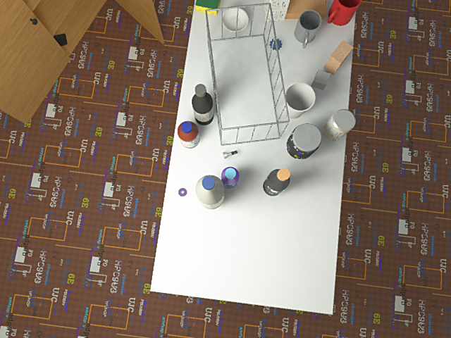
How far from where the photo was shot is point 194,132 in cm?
116.2

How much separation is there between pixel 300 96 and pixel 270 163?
22.6 centimetres

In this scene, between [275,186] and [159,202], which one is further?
[159,202]

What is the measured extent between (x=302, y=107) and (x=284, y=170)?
342mm

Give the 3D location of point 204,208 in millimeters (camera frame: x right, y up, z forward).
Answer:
(-63, -120, 1231)

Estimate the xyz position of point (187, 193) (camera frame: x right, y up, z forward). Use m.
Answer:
(-0.117, -0.076, 1.239)

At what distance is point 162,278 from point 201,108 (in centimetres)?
50.7

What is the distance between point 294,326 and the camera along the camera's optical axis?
1999 millimetres

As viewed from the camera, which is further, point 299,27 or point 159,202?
point 159,202

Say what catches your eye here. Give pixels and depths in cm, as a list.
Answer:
- cube [320,79]: 126.4 cm
- jar [304,141]: 115.3 cm

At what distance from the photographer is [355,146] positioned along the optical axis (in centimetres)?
216.3

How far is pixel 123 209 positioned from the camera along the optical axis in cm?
209.3

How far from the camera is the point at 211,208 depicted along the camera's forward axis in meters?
1.20

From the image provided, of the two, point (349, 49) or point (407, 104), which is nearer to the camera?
point (349, 49)

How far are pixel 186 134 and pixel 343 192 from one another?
1.23 metres

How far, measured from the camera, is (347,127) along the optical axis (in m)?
1.15

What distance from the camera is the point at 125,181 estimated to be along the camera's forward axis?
2.12 meters

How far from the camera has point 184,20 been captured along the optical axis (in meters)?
2.28
